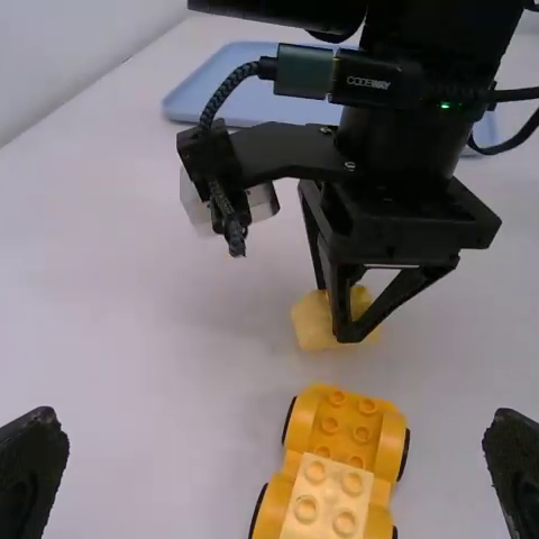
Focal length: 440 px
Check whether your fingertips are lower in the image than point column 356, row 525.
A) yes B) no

B)

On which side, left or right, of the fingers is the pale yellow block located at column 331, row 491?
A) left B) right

B)

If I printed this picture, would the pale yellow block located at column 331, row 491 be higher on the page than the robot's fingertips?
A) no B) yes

A)

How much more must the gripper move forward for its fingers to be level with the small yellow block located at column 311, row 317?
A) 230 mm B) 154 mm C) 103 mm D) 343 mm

B)

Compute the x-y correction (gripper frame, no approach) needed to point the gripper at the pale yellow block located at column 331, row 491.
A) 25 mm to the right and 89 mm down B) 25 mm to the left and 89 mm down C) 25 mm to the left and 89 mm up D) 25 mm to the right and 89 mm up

A)

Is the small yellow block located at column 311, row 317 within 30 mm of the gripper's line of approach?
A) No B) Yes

A)

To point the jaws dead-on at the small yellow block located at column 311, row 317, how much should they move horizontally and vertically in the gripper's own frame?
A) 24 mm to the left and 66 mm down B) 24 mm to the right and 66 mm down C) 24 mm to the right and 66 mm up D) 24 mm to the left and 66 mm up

B)

